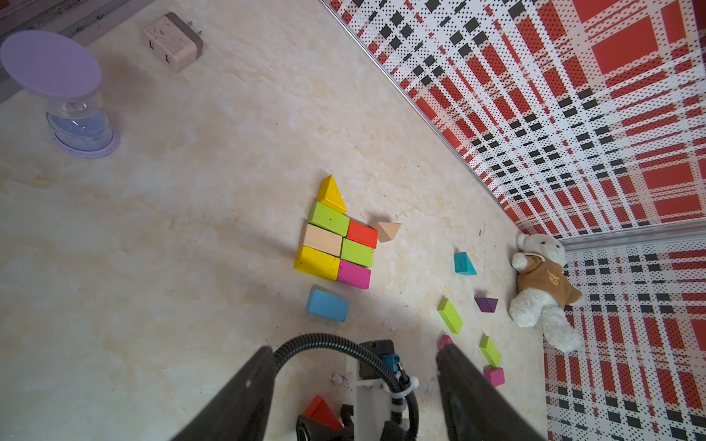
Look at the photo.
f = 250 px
**Question:** depth of the spot at pixel (310, 199)
Answer in centimeters. Answer in a sentence.
**Answer:** The spot at pixel (310, 199) has a depth from the camera of 37.2 cm.

**Question:** What is the depth value of the spot at pixel (532, 118)? Answer in centimeters. Answer in a sentence.
**Answer:** The depth at the spot at pixel (532, 118) is 58.6 cm.

**Question:** Looking at this photo, would you say the spot at pixel (545, 202) is nearer to the camera than the spot at pixel (142, 209)? Answer yes or no.
**Answer:** No.

**Question:** Estimate the distance between the camera and the spot at pixel (289, 97). Answer in centimeters. Answer in a sentence.
**Answer:** The depth at the spot at pixel (289, 97) is 38.8 cm.

**Question:** Pick the farther one: the spot at pixel (522, 305) or the spot at pixel (423, 415). Answer in a sentence.
**Answer:** In this photo, of the spot at pixel (522, 305) and the spot at pixel (423, 415), the more distant one is the spot at pixel (522, 305).

**Question:** Estimate, in the real 3D scene, the distance from the spot at pixel (545, 202) to the spot at pixel (289, 97). Answer in centimeters. Answer in a sentence.
**Answer:** The 3D distance between the spot at pixel (545, 202) and the spot at pixel (289, 97) comes to 81.2 cm.

